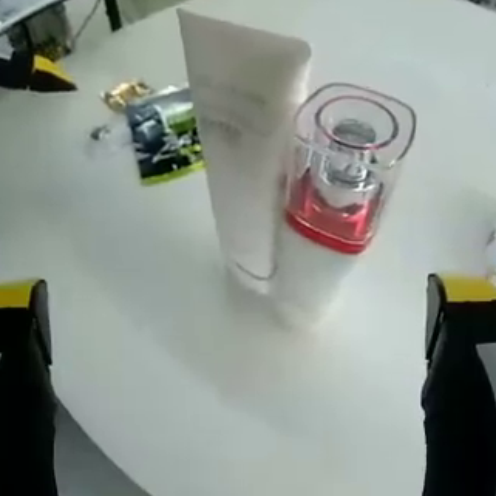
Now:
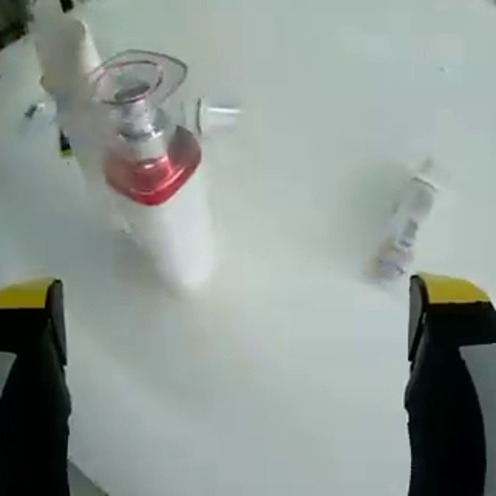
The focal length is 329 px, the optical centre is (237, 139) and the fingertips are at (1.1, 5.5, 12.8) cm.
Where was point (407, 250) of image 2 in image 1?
out of view
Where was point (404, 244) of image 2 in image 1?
out of view
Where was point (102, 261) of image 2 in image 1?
[192, 289]
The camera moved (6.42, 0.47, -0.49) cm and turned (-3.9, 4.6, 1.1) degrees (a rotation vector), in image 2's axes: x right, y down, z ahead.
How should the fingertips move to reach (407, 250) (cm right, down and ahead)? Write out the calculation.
Match in image 1: out of view, so can't triangulate
Estimated depth ≈ 19.7 cm
Right of the camera ≈ 11.8 cm
Down from the camera ≈ 7.7 cm
Offset = (right, down, depth) - fingertips = (11.8, 7.7, 19.7) - (1.1, 5.5, 12.8) = (10.7, 2.2, 6.9) cm
Between the fingers? no
